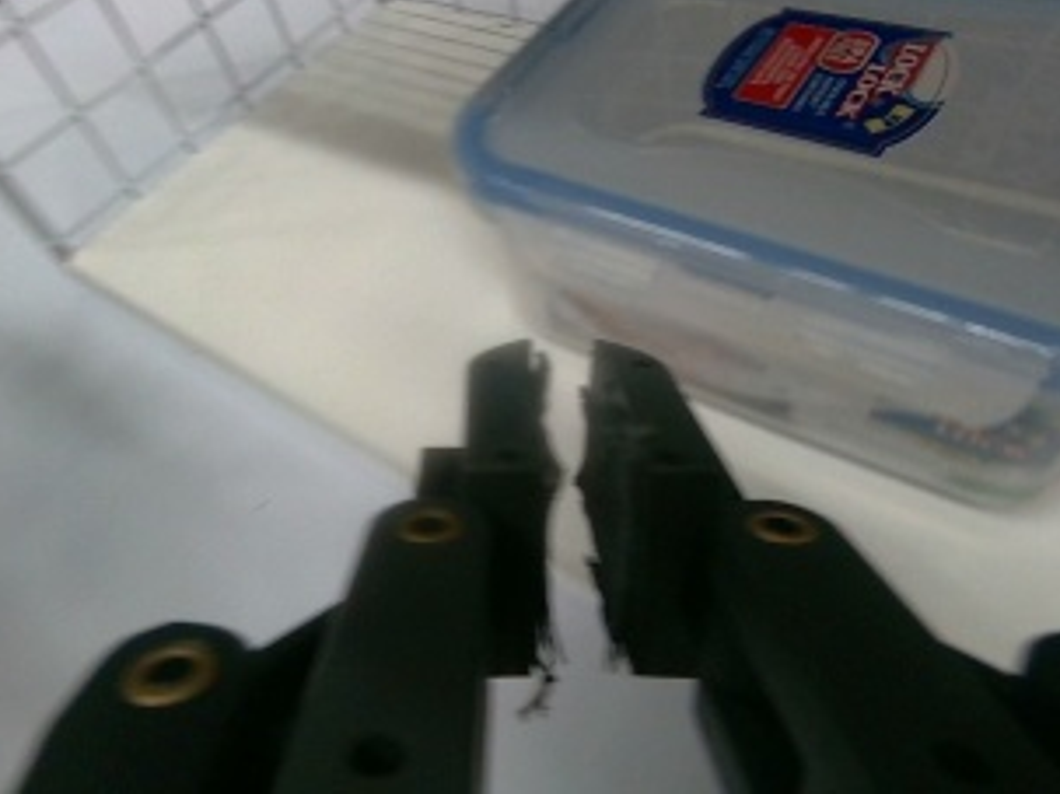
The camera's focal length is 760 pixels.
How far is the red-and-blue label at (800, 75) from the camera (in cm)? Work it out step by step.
Real size ≈ 3.8 cm
Edge pixels: (719, 62), (943, 99)
Size in the image = √((943 − 719)² + (99 − 62)²) = 227 px
Depth = focal length × real size ÷ size in the image = 760 × 3.8 ÷ 227 = 12.7 cm
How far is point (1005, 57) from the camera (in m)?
0.126
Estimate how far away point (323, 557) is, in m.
0.166
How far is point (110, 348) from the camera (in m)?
0.219
